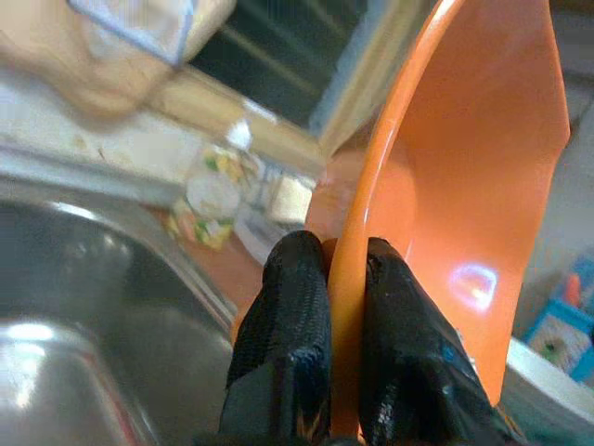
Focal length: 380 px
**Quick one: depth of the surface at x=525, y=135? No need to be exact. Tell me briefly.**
Maybe 17 cm.

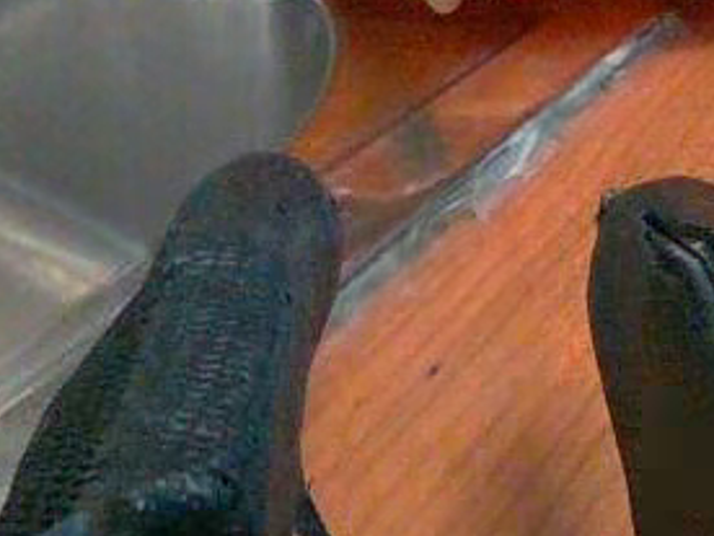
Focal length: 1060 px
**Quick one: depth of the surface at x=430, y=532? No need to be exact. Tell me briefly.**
Maybe 13 cm.

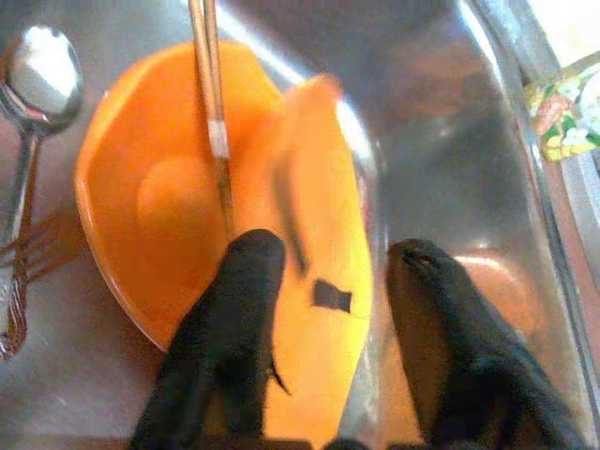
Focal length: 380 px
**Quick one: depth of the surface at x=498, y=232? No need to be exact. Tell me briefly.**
Maybe 29 cm.

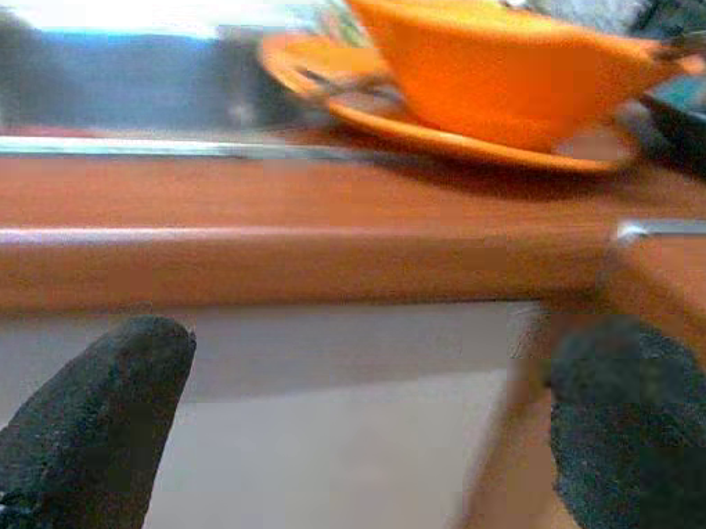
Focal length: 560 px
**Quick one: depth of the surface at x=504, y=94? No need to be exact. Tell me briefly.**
Maybe 26 cm.

